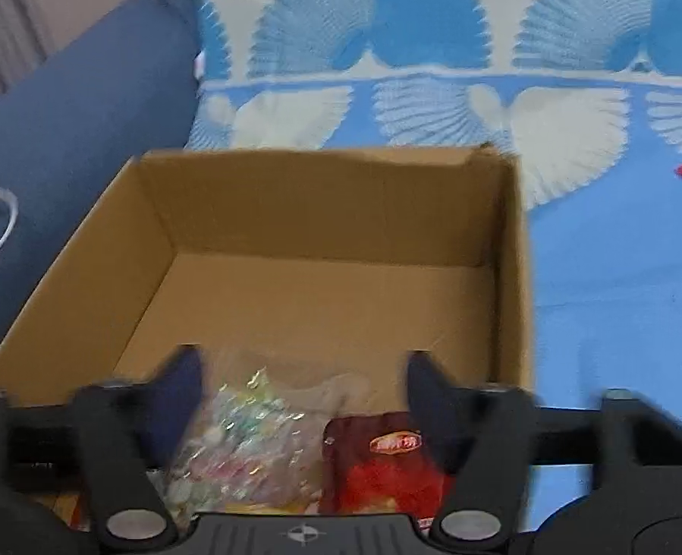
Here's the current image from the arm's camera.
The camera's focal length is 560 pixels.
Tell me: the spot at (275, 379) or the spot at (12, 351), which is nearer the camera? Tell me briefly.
Looks like the spot at (12, 351).
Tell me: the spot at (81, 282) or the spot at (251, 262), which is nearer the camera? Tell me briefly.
Looks like the spot at (81, 282).
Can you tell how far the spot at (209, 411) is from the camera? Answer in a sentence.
It's roughly 35.6 centimetres from the lens.
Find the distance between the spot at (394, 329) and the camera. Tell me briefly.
39.0 centimetres.
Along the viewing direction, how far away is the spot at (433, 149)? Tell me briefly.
Depth: 36.2 centimetres.
